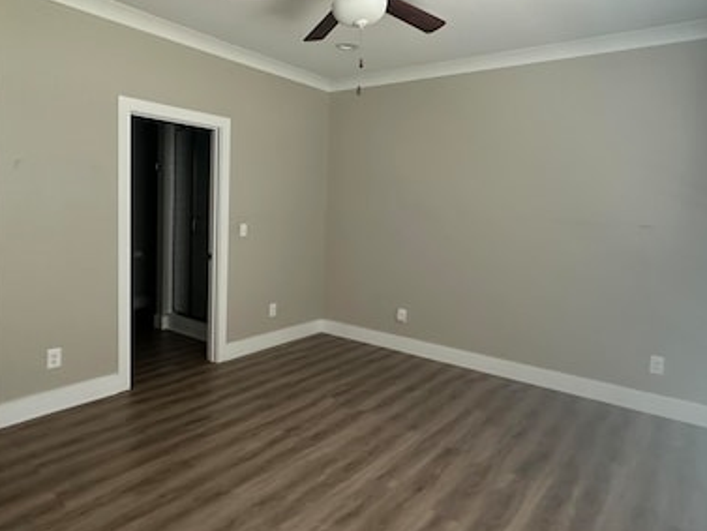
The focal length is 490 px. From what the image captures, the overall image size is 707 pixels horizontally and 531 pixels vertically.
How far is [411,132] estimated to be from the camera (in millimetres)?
4664

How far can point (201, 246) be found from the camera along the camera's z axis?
5.16m

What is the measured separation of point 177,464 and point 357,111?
3647mm

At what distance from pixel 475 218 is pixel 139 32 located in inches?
121

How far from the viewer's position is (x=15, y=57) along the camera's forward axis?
2.82m

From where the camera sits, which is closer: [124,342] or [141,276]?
[124,342]

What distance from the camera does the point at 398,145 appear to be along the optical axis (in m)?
4.76

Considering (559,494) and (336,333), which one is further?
(336,333)

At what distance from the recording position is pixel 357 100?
4.97 m

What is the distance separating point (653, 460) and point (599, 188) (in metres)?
1.91

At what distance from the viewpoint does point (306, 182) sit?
5.07m

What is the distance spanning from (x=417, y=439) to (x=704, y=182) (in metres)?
2.62

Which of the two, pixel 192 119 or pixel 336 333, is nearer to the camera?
pixel 192 119

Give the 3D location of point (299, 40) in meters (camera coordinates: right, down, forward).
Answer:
(-0.45, -1.83, 3.87)

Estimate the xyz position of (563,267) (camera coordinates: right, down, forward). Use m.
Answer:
(1.67, 0.00, 4.03)

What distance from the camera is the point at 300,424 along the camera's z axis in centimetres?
327

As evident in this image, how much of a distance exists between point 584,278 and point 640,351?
0.65m

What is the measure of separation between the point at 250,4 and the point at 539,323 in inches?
129

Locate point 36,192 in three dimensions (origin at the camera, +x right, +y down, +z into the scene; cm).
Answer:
(-202, -47, 303)

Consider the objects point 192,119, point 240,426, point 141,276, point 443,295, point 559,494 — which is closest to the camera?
point 559,494

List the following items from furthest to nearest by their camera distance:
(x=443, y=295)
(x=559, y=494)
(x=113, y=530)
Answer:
(x=443, y=295) > (x=559, y=494) > (x=113, y=530)

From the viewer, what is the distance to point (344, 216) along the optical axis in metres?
5.21

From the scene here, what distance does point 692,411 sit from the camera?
3.59m
